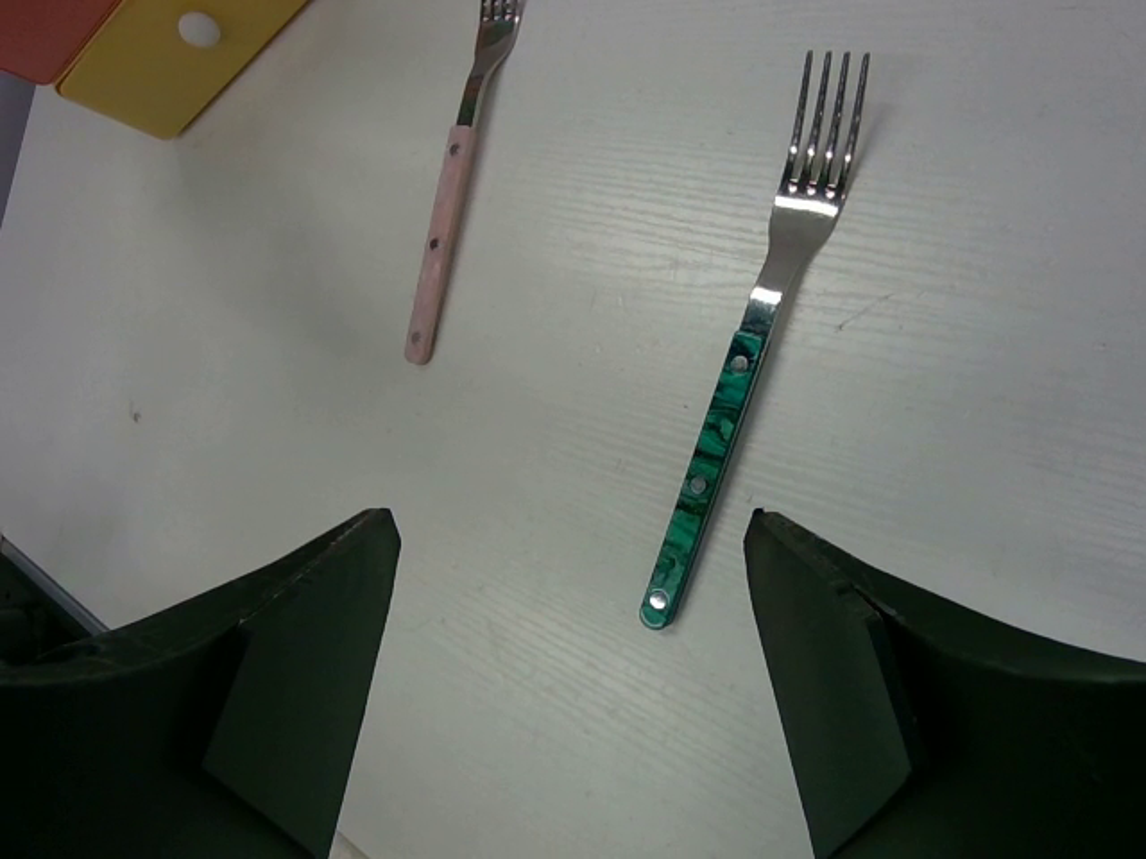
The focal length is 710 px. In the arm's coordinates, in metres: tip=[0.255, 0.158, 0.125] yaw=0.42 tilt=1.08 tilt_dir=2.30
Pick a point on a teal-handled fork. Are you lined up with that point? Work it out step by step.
Teal-handled fork: at (813, 187)
Going straight down, the gripper lands at: (742, 526)
Gap right in the image: about 0.033 m
Gap up in the image: about 0.121 m
Image right, in the arm's axes = (cos(yaw), sin(yaw)) = (cos(0.42), sin(0.42)) = (0.913, 0.408)
Image up, in the arm's axes = (-sin(yaw), cos(yaw)) = (-0.408, 0.913)
Move = gap right * image right + gap up * image up = 0.033 * (0.913, 0.408) + 0.121 * (-0.408, 0.913) = (-0.019, 0.124) m
New position = tip + move = (0.255, 0.158) + (-0.019, 0.124) = (0.236, 0.282) m
Distance to move = sqrt((-0.019)^2 + 0.124^2) = 0.125 m
Lined up (within 0.02 m)? 0.125 >= 0.02, so no
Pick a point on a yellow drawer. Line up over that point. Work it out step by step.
Yellow drawer: at (162, 58)
Going straight down, the gripper lands at: (742, 526)
Gap right in the image: about -0.323 m
Gap up in the image: about 0.278 m
Image right, in the arm's axes = (cos(yaw), sin(yaw)) = (cos(0.42), sin(0.42)) = (0.913, 0.408)
Image up, in the arm's axes = (-sin(yaw), cos(yaw)) = (-0.408, 0.913)
Move = gap right * image right + gap up * image up = -0.323 * (0.913, 0.408) + 0.278 * (-0.408, 0.913) = (-0.408, 0.122) m
New position = tip + move = (0.255, 0.158) + (-0.408, 0.122) = (-0.153, 0.280) m
Distance to move = sqrt((-0.408)^2 + 0.122^2) = 0.426 m
Lined up to begin with (within 0.02 m)? 0.426 >= 0.02, so no
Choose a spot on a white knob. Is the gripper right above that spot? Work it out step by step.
White knob: at (201, 31)
Going straight down, the gripper lands at: (742, 526)
Gap right in the image: about -0.292 m
Gap up in the image: about 0.287 m
Image right, in the arm's axes = (cos(yaw), sin(yaw)) = (cos(0.42), sin(0.42)) = (0.913, 0.408)
Image up, in the arm's axes = (-sin(yaw), cos(yaw)) = (-0.408, 0.913)
Move = gap right * image right + gap up * image up = -0.292 * (0.913, 0.408) + 0.287 * (-0.408, 0.913) = (-0.384, 0.143) m
New position = tip + move = (0.255, 0.158) + (-0.384, 0.143) = (-0.129, 0.301) m
Distance to move = sqrt((-0.384)^2 + 0.143^2) = 0.410 m
Lined up (within 0.02 m)? 0.410 >= 0.02, so no
